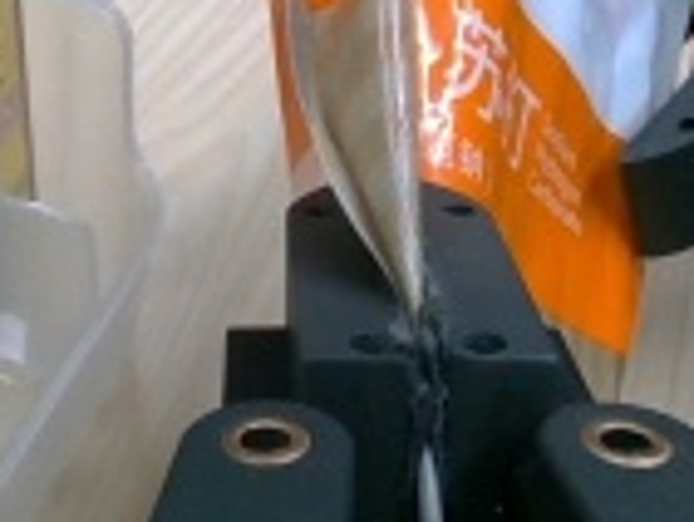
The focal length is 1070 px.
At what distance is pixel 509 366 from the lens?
81 mm

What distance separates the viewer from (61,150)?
10.58 inches

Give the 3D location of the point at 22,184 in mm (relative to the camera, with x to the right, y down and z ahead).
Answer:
(-79, -18, 254)

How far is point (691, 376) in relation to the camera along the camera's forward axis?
1.039 ft

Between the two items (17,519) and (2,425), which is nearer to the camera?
(17,519)

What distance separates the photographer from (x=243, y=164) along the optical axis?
1.166ft

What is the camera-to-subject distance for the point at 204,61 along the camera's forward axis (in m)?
0.39

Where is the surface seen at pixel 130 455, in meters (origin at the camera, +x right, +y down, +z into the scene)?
(-0.054, 0.048, 0.265)

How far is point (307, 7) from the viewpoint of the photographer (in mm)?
95

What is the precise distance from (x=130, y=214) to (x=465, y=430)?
0.20 m

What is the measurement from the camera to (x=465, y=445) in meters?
0.08

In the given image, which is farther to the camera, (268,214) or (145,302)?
(268,214)

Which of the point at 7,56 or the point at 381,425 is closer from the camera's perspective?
the point at 381,425

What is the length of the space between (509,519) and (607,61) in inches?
4.59

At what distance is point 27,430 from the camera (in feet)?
0.67

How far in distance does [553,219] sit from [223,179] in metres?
0.20

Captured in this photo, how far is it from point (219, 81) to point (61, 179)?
0.12 metres
